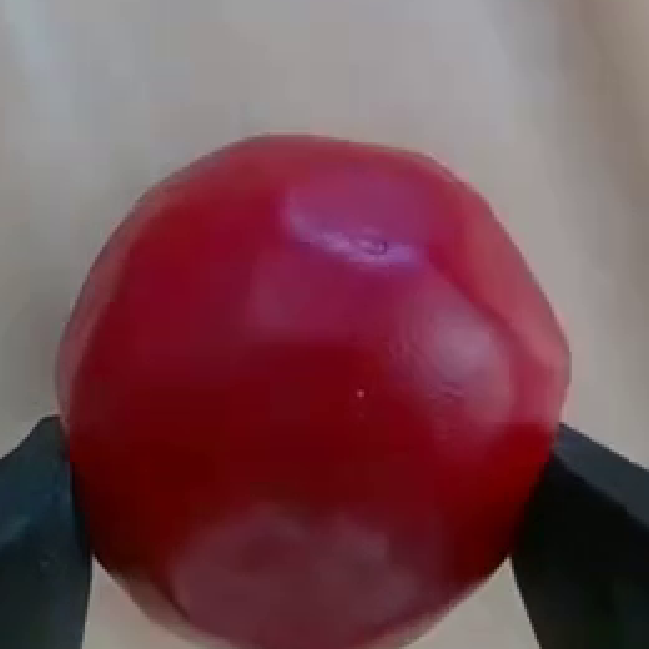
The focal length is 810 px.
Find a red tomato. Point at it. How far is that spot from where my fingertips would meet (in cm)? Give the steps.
Where the fingertips would meet: at (323, 453), depth ≈ 10.9 cm
Red tomato: at (315, 348), depth ≈ 8.0 cm
Ahead = object depth − fingertip depth = 8.0 − 10.9 = -2.9 cm
Right of the fingertips ≈ -0.4 cm
Down from the fingertips ≈ -1.5 cm
Total distance = √(ahead² + right² + down²) = √((-2.9)² + (-0.4)² + (-1.5)²) = 3.3 cm
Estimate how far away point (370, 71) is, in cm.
12.9
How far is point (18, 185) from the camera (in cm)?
13.5
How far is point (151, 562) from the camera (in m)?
0.089
